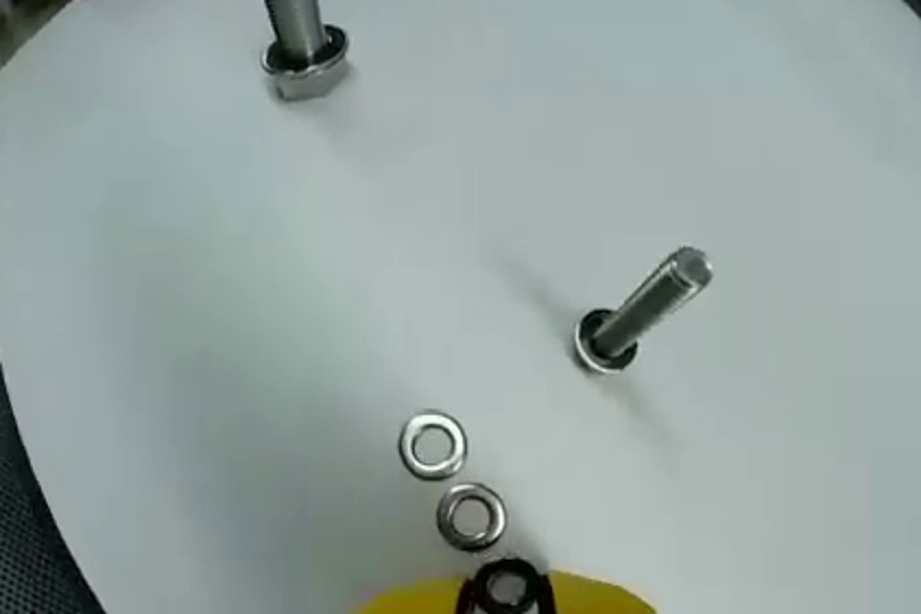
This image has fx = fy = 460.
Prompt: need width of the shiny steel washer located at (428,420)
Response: 18 mm

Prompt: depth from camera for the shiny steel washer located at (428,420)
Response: 130 mm

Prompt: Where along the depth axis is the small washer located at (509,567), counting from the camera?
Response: 119 mm

